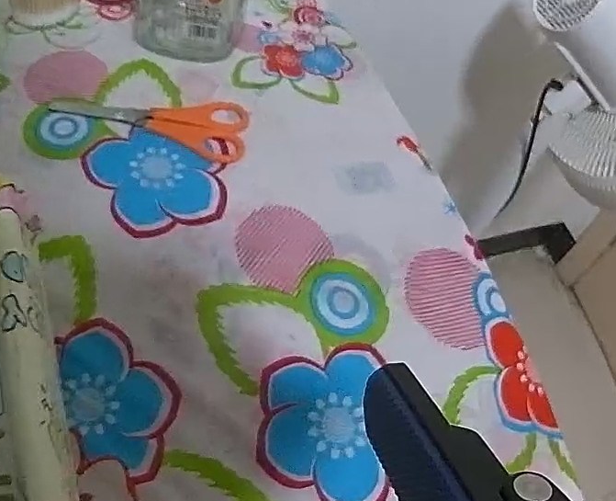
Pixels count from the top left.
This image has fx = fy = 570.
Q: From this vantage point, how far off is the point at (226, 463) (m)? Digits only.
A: 0.23
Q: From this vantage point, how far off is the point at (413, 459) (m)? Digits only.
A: 0.10
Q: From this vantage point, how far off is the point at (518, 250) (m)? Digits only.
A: 1.35
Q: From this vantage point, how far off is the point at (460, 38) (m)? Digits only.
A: 0.66
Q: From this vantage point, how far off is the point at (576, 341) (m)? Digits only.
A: 1.26
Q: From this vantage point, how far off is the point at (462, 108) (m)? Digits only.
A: 0.78
